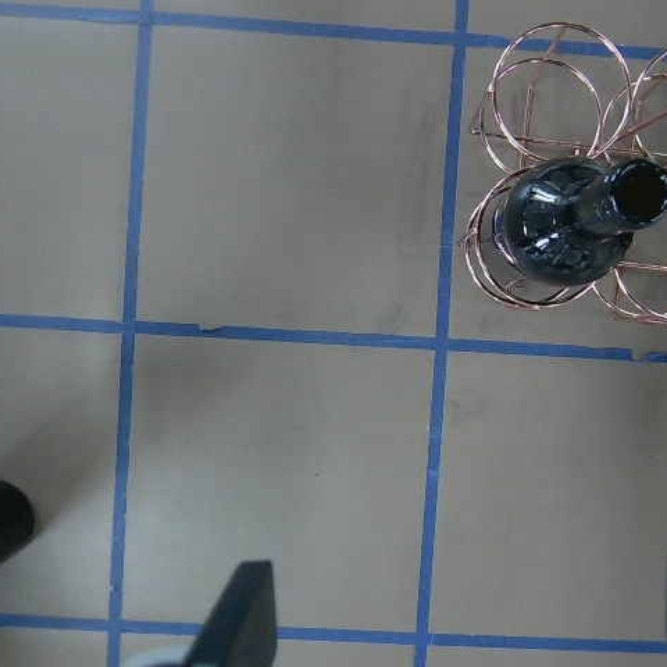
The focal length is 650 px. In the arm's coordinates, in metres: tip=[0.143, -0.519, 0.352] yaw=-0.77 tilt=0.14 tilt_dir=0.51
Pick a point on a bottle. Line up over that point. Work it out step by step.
Bottle: pixel (569, 218)
Where the gripper would land: (418, 416)
Offset right in the image ≈ 0.072 m
Offset up in the image ≈ 0.117 m
Image right, in the arm's axes = (cos(yaw), sin(yaw)) = (cos(-0.77), sin(-0.77)) = (0.718, -0.696)
Image up, in the arm's axes = (-sin(yaw), cos(yaw)) = (0.696, 0.718)
Move = offset right × image right + offset up × image up = 0.072 × (0.718, -0.696) + 0.117 × (0.696, 0.718) = (0.133, 0.034) m
Goal = tip + move = (0.143, -0.519) + (0.133, 0.034) = (0.276, -0.485) m
Distance to move = √(0.133² + 0.034²) = 0.137 m
Lined up before the move (within 0.02 m)? 0.137 ≥ 0.02, so no
